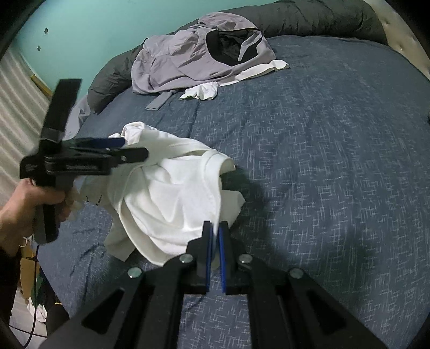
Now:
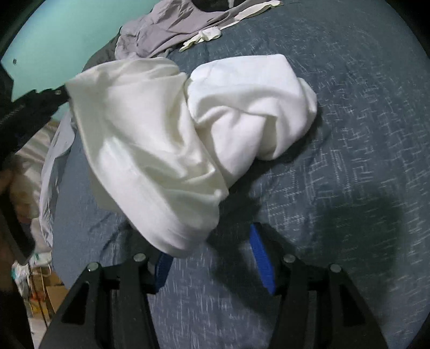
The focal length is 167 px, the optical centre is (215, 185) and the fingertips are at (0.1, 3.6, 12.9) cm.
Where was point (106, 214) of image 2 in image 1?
[90, 228]
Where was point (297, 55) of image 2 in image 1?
[258, 152]
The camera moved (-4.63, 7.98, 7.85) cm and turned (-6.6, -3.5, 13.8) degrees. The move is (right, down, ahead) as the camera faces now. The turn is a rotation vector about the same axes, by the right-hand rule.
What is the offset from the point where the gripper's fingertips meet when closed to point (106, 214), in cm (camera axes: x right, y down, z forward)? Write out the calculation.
Same point in image 1: (90, 228)
Lens distortion: too large to triangulate
Estimated depth ≈ 27.8 cm
Right of the camera ≈ -21.8 cm
Down from the camera ≈ 5.9 cm
From the fingertips = (right, down, depth) - fingertips = (-21.8, 5.9, 27.8) - (0.1, 3.6, 12.9) = (-21.9, 2.3, 14.9) cm
Would the fingertips close on that exact spot? no
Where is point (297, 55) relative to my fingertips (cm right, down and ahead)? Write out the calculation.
Same point in image 1: (258, 152)
Lens distortion: too large to triangulate
Estimated depth ≈ 14.6 cm
Right of the camera ≈ 10.7 cm
Down from the camera ≈ -17.1 cm
From the fingertips = (right, down, depth) - fingertips = (10.7, -17.1, 14.6) - (0.1, 3.6, 12.9) = (10.6, -20.7, 1.7) cm
Would the fingertips close on that exact spot? no
